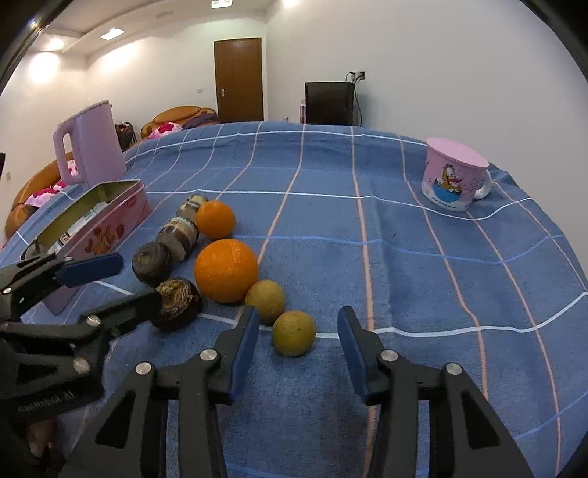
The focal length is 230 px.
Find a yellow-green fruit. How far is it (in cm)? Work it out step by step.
Position in the image: (293, 334)
Edges: (272, 333), (315, 333)
Size in the image = 315 - 272 = 43 px
Actual size ~ 2.4 cm
Distance = focal length * actual size / size in the image = 230 * 2.4 / 43 = 12.8 cm
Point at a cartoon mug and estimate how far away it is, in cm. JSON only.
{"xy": [456, 170], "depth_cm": 22.4}
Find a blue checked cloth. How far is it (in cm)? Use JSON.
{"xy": [484, 289], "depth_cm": 15.4}
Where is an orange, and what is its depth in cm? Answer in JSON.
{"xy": [225, 267], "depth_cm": 13.8}
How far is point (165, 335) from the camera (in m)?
0.131
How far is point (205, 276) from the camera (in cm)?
13.7
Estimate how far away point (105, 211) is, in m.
0.184
